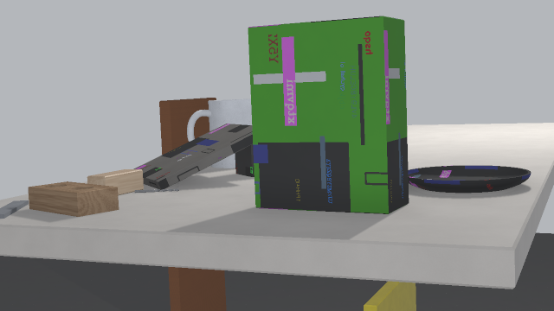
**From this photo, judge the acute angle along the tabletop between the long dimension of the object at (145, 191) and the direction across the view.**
0 degrees

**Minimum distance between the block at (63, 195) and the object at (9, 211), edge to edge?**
1.0 centimeters

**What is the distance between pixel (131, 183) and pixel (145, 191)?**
2.0 centimeters

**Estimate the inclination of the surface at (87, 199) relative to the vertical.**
0 degrees

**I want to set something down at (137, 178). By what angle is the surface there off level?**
90 degrees

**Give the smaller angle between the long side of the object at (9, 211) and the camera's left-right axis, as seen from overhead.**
86 degrees

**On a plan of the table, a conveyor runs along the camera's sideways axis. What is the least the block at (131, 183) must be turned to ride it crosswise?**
28 degrees

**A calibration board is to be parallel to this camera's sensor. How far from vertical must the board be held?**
5 degrees

